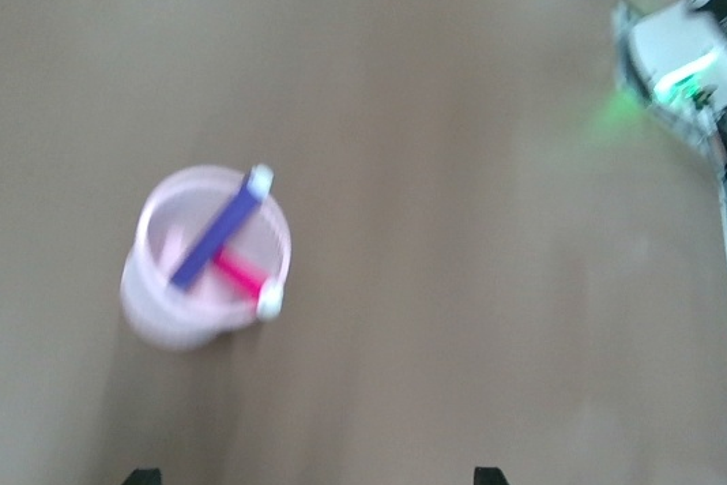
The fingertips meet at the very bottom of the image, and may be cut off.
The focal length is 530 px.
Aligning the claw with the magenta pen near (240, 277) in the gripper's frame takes 6.1 cm to the left and 4.9 cm up.
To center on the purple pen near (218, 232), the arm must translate left.
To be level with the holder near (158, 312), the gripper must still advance 15.4 cm.
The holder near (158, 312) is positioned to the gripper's left.
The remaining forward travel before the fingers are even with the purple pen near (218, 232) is 15.4 cm.
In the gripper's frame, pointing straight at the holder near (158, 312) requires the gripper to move up.
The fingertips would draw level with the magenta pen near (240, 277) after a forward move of 17.5 cm.
